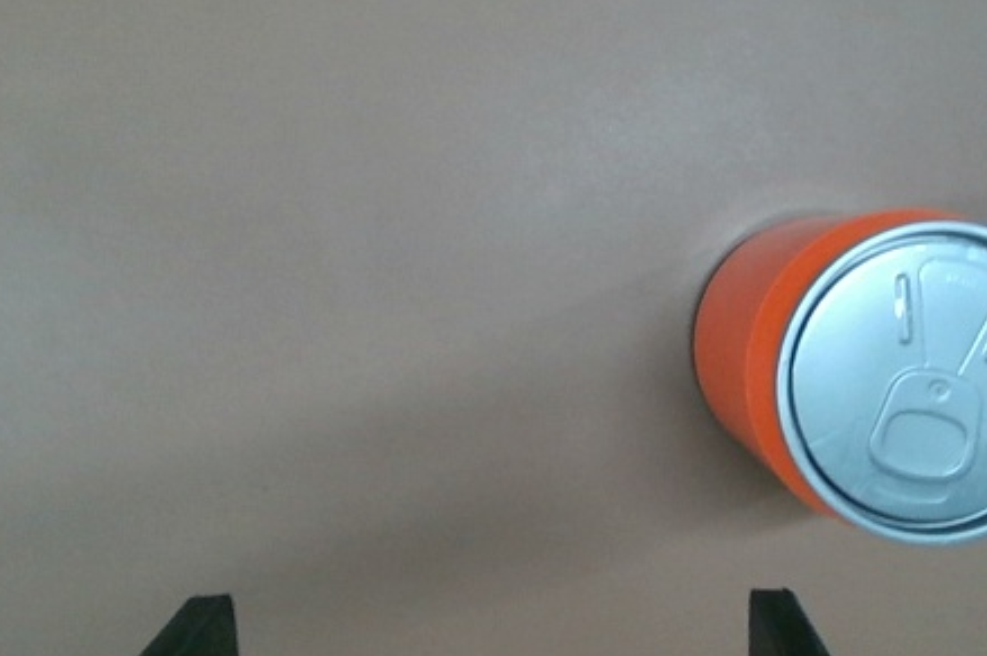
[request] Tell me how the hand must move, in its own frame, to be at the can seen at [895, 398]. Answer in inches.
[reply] right 7.6 in / down 1.2 in / forward 11.3 in
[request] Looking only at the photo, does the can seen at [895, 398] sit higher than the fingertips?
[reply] yes
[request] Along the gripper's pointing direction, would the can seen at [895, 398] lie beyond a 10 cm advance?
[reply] yes
